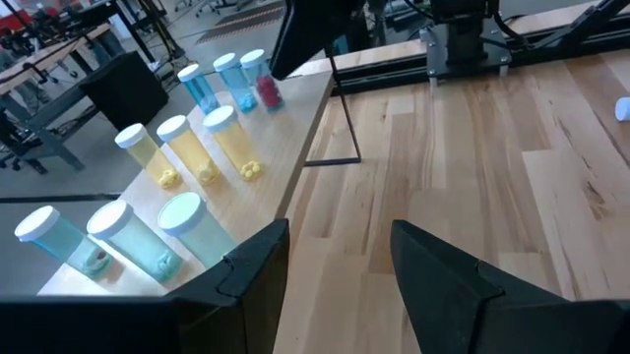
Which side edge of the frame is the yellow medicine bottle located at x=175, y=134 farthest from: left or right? right
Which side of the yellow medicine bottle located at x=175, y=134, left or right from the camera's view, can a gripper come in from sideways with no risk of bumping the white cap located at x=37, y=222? right
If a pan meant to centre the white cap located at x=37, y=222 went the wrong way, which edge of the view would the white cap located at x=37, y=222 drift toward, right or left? left
